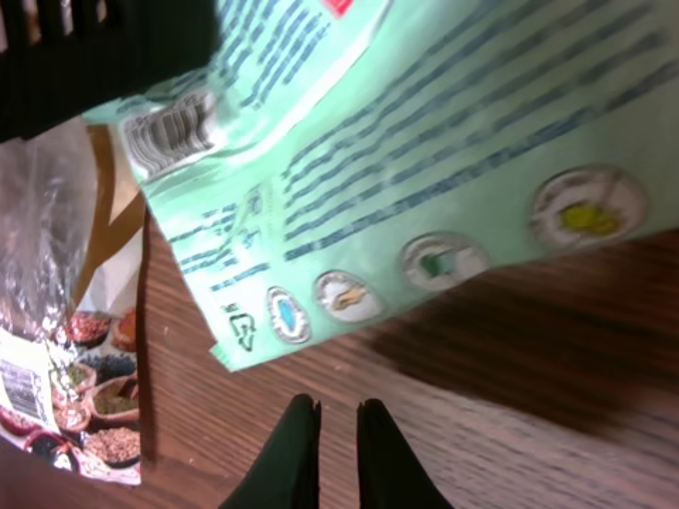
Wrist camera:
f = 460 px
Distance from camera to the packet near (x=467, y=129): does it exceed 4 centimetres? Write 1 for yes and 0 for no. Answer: 1
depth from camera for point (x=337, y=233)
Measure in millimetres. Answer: Looks like 78 millimetres.
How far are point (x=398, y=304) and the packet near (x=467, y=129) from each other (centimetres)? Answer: Somewhere around 3.0 centimetres.
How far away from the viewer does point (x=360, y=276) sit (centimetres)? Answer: 7.8 centimetres or so.
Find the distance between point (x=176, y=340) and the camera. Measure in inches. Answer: That's 5.8 inches.
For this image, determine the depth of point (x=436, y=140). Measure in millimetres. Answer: Close to 66 millimetres.
